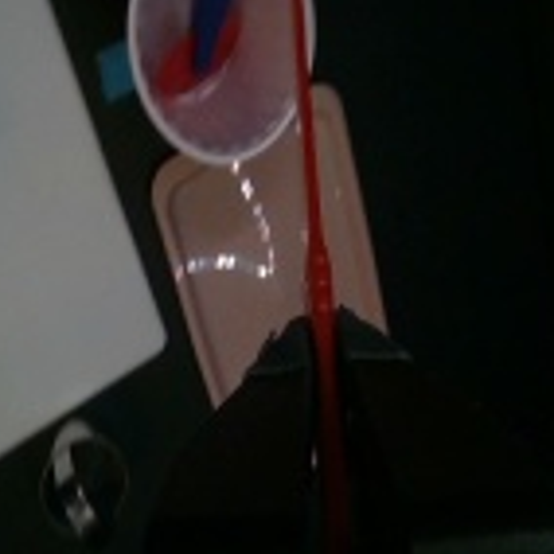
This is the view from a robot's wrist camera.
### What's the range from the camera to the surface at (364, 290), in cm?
51.1 centimetres

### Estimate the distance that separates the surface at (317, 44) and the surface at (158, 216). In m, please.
0.153 metres

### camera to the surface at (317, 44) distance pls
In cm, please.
45.8 centimetres

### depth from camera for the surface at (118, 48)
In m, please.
0.409 metres

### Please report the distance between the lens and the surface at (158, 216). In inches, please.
17.2 inches

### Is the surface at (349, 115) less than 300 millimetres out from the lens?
No

